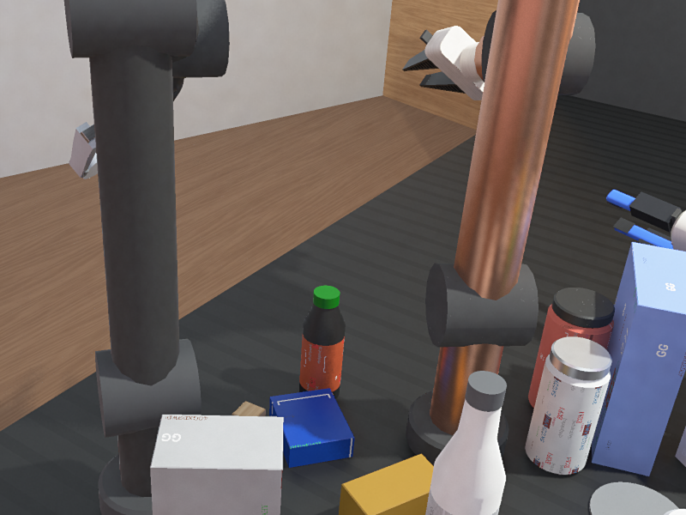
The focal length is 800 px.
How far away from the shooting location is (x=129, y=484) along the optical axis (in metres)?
0.75

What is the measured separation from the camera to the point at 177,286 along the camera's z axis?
2.236 feet

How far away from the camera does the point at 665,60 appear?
6.736ft

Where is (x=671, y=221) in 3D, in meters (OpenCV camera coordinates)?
(0.394, -0.043, 0.959)

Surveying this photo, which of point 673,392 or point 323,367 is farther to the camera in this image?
point 323,367

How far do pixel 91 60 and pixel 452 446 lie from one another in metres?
0.41

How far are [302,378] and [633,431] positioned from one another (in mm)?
375

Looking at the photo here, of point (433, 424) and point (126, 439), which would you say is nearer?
point (126, 439)

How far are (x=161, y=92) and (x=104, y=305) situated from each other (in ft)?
5.66

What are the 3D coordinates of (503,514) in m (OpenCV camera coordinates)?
(0.164, 0.263, 0.817)

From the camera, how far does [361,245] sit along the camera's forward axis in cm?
132.4

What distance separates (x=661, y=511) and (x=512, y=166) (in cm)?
40.7

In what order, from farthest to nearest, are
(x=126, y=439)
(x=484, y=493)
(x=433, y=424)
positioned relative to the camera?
(x=433, y=424) → (x=126, y=439) → (x=484, y=493)

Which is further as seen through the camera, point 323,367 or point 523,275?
point 323,367

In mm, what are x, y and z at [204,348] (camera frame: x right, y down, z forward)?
(-179, 118, 1032)

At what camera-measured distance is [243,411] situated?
887mm

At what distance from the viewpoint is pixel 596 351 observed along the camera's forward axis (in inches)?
32.89

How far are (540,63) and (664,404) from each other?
398mm

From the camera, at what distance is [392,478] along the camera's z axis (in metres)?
0.79

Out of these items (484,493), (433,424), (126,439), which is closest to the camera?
(484,493)

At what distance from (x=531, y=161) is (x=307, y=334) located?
1.107 ft

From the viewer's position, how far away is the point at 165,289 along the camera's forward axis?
0.66 meters

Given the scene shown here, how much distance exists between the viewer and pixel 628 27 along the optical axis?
2072 millimetres
